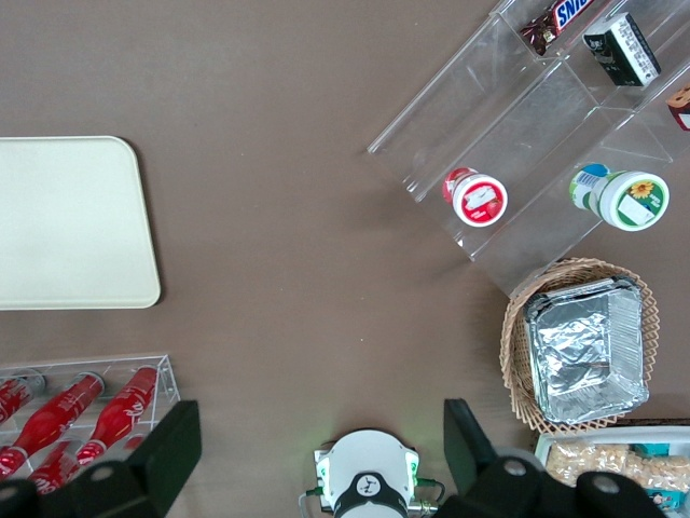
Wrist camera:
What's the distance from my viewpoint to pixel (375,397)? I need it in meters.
Pixel (375,397) is at a depth of 0.738 meters.
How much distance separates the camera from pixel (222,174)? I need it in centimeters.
The camera is separated from pixel (222,174) by 61.1 centimeters.
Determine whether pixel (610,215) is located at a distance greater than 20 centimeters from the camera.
Yes.
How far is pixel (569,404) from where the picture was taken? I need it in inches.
Pixel (569,404) has a depth from the camera of 24.9 inches.
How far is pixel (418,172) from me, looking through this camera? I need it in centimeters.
Pixel (418,172) sits 61.0 centimeters from the camera.
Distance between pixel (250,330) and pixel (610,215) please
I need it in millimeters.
The actual distance between pixel (250,330) and pixel (610,215) is close to 526 millimeters.
